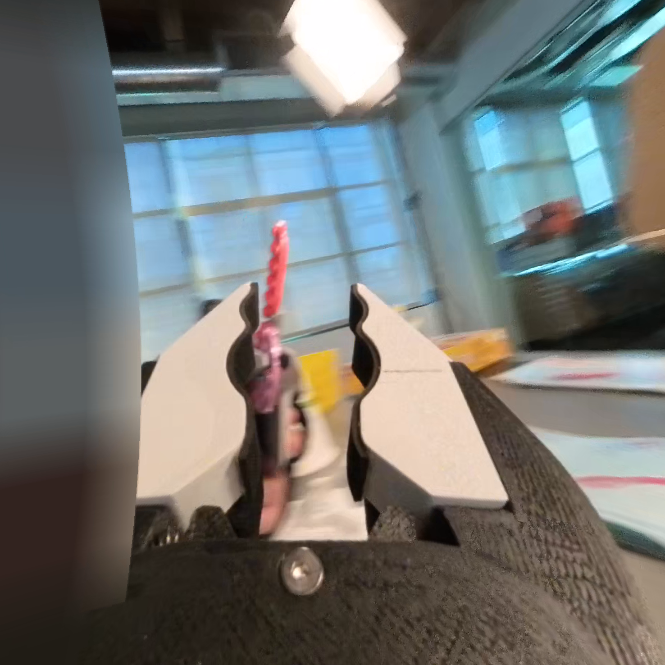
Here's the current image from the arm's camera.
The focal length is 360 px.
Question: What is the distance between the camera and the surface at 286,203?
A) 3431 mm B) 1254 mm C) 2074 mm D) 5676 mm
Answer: A

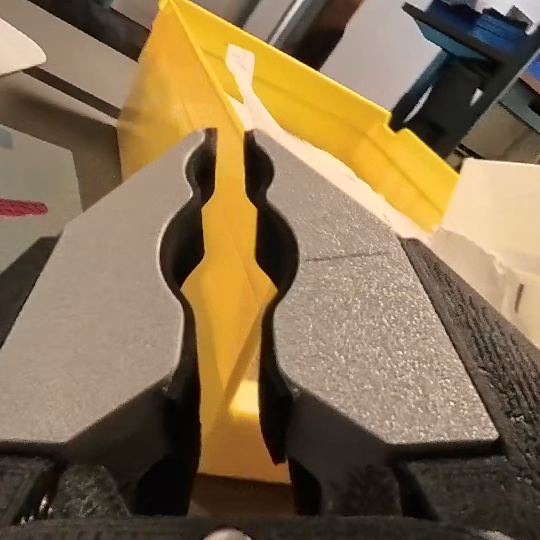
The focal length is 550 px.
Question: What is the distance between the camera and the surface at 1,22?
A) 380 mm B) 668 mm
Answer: A

